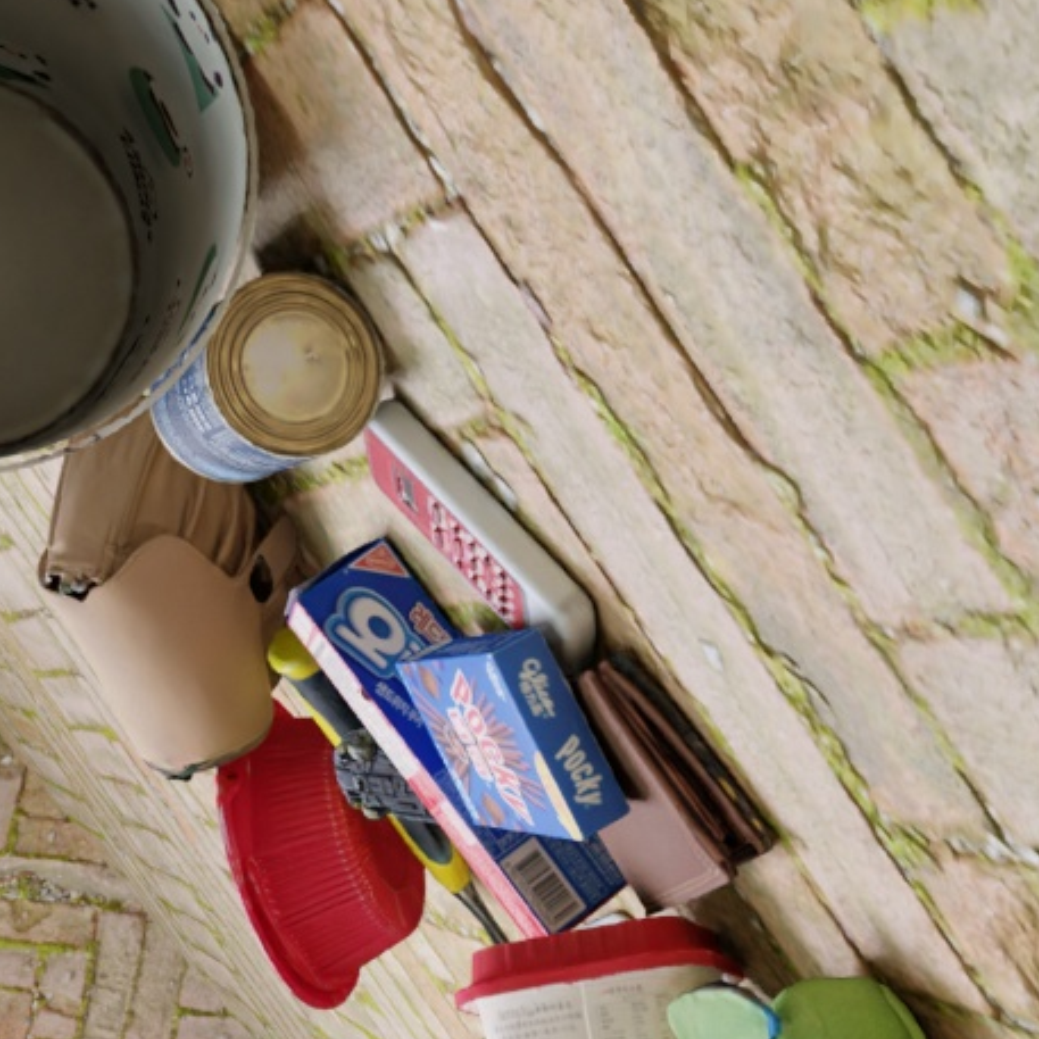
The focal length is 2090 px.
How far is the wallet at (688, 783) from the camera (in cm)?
86.2
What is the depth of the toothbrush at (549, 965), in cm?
112.4
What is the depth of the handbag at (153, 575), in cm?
111.5
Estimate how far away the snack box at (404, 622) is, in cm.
100.5
